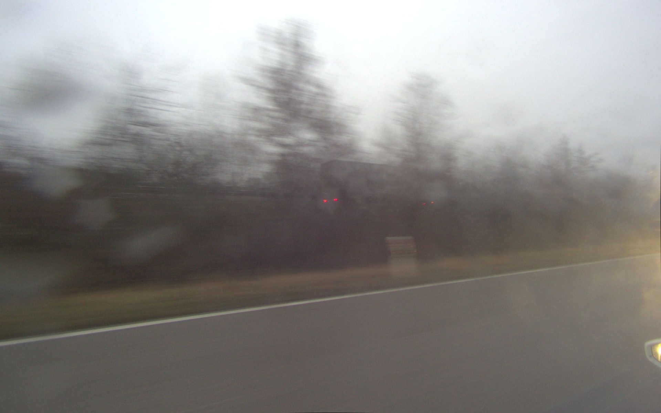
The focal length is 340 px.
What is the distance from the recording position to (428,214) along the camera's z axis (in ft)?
46.6

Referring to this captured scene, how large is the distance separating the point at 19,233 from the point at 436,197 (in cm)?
1291

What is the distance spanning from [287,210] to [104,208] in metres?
4.94

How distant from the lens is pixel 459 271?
8.26 metres

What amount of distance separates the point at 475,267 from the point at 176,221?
8152 mm

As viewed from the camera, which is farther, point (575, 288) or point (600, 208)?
point (600, 208)

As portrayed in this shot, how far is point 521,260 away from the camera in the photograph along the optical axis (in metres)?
10.3

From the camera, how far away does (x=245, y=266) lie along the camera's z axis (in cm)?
1011

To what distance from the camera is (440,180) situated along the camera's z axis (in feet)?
46.7

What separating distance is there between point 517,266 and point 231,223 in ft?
26.4

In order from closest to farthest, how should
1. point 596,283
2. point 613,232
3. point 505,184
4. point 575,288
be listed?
point 575,288 < point 596,283 < point 505,184 < point 613,232

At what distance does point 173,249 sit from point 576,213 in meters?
20.4

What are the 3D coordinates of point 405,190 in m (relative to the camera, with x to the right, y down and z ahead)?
(3.04, -0.75, 14.22)

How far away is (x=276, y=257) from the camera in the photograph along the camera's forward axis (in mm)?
10295

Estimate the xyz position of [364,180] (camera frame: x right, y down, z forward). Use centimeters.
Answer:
(122, -105, 1316)

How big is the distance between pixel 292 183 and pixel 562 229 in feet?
52.9

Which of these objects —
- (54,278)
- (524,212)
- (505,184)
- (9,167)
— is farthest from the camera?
(524,212)

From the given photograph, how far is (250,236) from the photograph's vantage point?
1097cm

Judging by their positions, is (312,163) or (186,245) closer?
(186,245)

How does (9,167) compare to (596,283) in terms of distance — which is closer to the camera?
(596,283)

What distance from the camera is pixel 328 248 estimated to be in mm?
11087

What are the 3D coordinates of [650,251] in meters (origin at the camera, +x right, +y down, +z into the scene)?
(12.53, 1.60, 13.36)

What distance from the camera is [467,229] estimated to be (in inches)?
573
